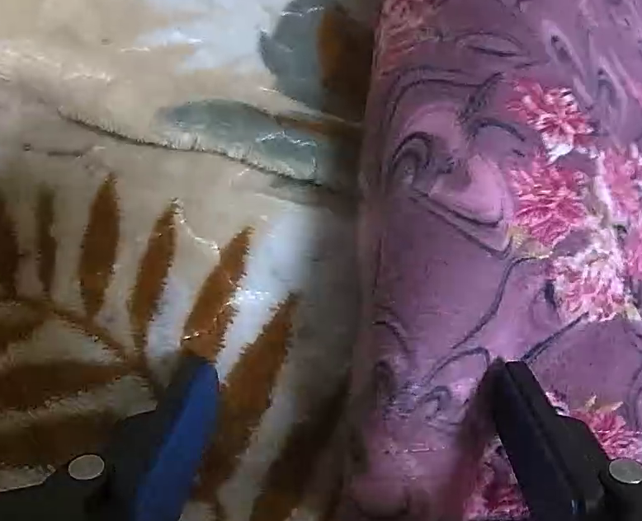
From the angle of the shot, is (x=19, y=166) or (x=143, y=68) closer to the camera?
(x=19, y=166)

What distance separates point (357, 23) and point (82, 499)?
17.7 cm

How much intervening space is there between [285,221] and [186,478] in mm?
73

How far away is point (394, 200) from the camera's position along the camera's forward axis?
0.360ft

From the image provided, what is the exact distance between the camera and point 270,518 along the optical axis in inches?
4.46

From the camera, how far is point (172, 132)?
13.3 centimetres

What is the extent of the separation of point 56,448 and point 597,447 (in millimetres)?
115

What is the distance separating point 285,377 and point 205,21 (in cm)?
12.0

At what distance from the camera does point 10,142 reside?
118mm

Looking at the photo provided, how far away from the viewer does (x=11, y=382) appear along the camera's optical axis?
103 mm

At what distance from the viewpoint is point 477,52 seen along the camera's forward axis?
0.12 m

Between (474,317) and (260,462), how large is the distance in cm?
6.2

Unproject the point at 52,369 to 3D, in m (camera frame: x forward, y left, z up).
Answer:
(0.107, 0.064, -0.026)

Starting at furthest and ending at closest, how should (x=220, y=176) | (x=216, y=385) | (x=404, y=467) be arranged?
(x=220, y=176) → (x=216, y=385) → (x=404, y=467)

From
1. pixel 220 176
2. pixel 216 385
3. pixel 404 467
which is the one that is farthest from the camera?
pixel 220 176

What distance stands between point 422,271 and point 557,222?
3.8 centimetres

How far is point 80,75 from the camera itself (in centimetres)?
13.0

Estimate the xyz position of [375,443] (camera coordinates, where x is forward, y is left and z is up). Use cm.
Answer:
(9.2, -1.0, -3.5)

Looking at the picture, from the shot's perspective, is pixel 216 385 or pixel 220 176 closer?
pixel 216 385

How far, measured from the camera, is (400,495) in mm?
90

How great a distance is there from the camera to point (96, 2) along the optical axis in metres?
0.14

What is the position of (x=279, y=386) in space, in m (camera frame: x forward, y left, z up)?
(0.125, 0.011, -0.032)
